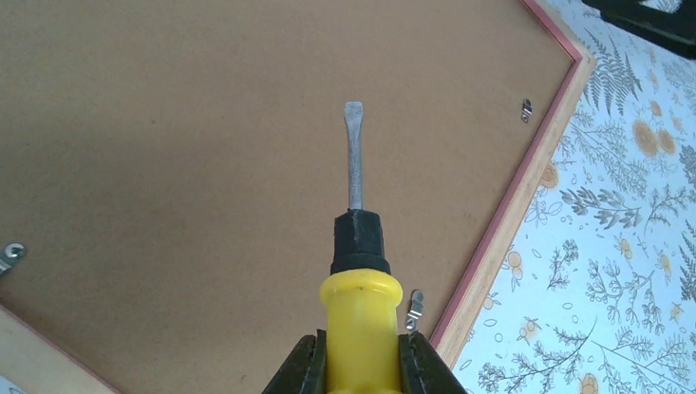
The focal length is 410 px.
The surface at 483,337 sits twenty-six centimetres from the camera.
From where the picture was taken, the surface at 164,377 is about eighteen centimetres away.
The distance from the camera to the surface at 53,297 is seventeen centimetres.
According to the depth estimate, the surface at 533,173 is thirty-one centimetres from the camera.
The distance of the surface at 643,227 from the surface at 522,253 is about seventeen centimetres.
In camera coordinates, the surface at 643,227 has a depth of thirty-seven centimetres.
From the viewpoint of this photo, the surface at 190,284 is nineteen centimetres away.
